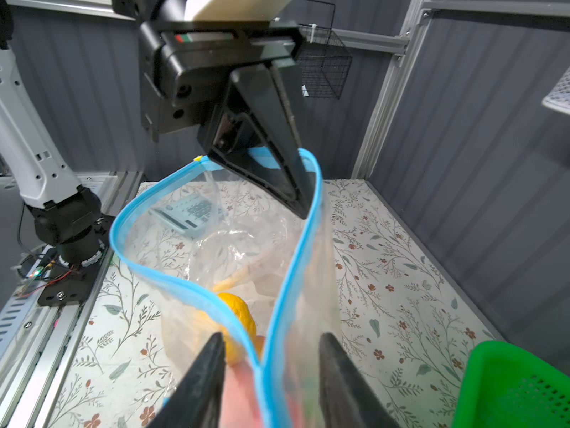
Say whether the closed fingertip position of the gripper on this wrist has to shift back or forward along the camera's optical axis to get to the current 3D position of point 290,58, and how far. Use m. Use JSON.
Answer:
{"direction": "forward", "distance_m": 0.029}

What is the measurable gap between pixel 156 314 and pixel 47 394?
149 mm

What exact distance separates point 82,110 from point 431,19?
895 millimetres

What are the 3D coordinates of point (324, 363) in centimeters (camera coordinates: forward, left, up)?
(8.6, -1.4, -4.9)

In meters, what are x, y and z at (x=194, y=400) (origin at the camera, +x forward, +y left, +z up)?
(0.063, 0.024, -0.046)

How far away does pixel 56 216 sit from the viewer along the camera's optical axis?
0.359 meters

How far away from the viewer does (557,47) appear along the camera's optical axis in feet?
1.297

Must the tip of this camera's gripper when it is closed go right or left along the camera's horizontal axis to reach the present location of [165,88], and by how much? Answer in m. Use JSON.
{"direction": "left", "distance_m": 0.044}

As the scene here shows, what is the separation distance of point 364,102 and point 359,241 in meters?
0.408

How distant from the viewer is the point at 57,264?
420mm

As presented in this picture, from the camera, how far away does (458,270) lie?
564mm

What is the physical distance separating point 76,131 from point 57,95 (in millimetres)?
83

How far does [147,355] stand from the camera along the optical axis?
35.5 centimetres

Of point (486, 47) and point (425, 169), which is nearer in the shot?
point (486, 47)

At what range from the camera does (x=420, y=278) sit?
54.4cm

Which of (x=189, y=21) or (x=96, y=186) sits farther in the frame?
(x=96, y=186)

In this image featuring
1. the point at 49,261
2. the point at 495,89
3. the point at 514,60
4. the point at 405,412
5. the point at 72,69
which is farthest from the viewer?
the point at 72,69

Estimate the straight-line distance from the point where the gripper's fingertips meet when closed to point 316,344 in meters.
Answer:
0.023

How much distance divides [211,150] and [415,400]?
1.442ft

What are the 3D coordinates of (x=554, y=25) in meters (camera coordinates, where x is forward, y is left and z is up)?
(0.397, -0.427, 0.279)

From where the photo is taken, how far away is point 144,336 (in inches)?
14.73

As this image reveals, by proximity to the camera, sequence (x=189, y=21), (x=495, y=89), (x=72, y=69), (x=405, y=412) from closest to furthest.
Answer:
(x=189, y=21)
(x=405, y=412)
(x=495, y=89)
(x=72, y=69)

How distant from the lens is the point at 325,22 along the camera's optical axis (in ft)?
1.900

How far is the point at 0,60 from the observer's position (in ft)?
0.867

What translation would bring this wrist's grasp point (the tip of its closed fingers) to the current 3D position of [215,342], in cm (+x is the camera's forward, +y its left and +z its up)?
(-0.9, 2.1, 0.6)

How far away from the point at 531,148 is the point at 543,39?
164 mm

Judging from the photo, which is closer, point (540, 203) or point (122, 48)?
point (540, 203)
